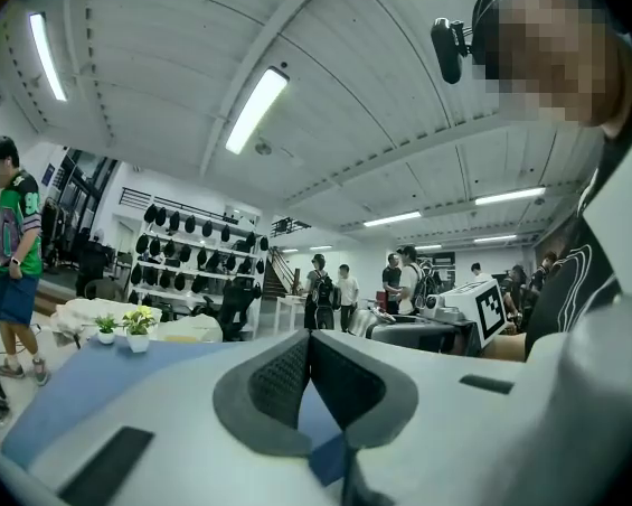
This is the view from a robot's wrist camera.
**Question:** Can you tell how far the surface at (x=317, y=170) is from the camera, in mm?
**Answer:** 2538 millimeters

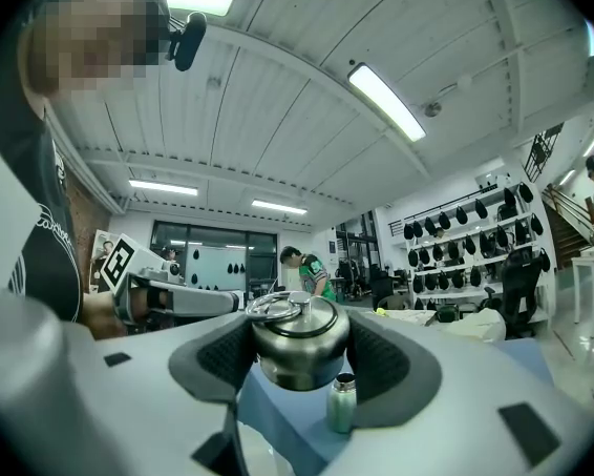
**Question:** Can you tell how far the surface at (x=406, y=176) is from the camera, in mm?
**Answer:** 2631 millimeters

